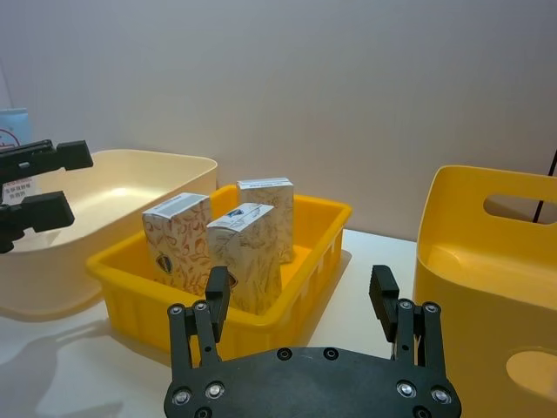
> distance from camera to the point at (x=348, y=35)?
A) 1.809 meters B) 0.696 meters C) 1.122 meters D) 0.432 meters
D) 0.432 meters
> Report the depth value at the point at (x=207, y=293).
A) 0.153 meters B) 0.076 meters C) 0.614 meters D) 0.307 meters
A) 0.153 meters
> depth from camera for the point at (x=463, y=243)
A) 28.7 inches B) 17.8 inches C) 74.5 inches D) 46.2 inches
B) 17.8 inches
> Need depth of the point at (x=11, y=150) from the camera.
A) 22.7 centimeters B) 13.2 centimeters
A) 22.7 centimeters
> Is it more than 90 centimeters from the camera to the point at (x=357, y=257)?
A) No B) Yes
A) No
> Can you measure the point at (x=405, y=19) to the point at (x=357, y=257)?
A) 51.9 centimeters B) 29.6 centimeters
B) 29.6 centimeters
